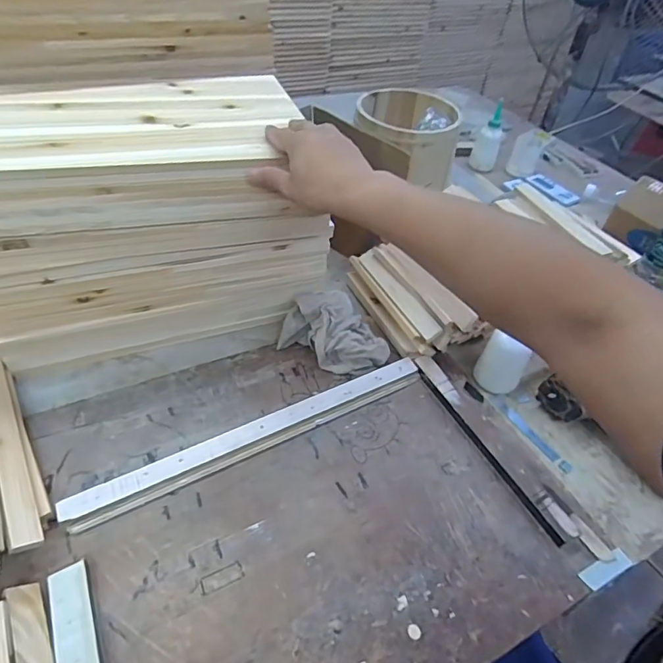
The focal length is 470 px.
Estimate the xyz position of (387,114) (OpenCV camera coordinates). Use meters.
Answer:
(0.119, -0.463, 1.008)

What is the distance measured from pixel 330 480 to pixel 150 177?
39.2 centimetres

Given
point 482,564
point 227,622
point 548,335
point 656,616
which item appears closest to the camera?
point 548,335

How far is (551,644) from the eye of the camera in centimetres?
96.2

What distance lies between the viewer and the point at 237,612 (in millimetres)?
442

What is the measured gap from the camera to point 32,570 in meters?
0.456

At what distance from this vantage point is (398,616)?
0.453 meters

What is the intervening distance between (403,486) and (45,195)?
0.497 m

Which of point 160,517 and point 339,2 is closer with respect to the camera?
point 160,517

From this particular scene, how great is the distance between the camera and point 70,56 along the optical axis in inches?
23.56

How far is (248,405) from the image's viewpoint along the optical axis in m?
0.609

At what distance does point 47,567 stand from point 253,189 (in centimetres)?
43.8

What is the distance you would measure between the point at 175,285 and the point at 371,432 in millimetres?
316

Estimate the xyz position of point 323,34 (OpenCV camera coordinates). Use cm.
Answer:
(-2.7, -106.4, 169.0)

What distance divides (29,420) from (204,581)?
0.295 metres

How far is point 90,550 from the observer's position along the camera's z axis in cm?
47.0

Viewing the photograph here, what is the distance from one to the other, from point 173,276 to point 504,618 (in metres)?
0.529

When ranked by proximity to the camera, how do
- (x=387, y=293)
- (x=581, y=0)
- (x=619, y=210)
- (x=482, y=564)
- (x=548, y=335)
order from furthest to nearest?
(x=581, y=0) > (x=619, y=210) > (x=387, y=293) > (x=482, y=564) > (x=548, y=335)

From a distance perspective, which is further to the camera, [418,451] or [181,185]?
[418,451]

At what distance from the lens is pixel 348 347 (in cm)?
64.0

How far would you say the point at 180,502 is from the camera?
0.512 meters

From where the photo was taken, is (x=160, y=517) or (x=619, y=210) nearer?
(x=160, y=517)

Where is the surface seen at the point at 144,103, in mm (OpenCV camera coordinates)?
(-230, -280, 579)
